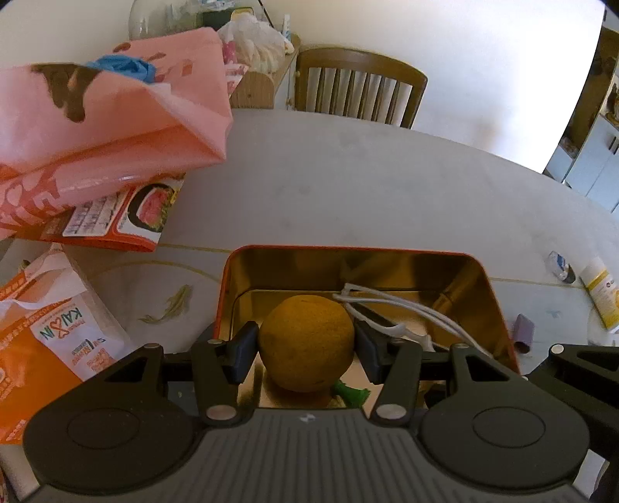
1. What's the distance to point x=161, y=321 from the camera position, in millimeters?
about 204 mm
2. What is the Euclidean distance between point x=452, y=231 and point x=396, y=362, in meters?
about 0.262 m
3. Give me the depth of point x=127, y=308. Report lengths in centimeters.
about 20.6 cm
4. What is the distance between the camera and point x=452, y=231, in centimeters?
about 29.9 cm
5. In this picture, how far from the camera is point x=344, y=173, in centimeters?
about 34.2 cm
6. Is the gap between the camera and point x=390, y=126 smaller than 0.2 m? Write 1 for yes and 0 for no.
0
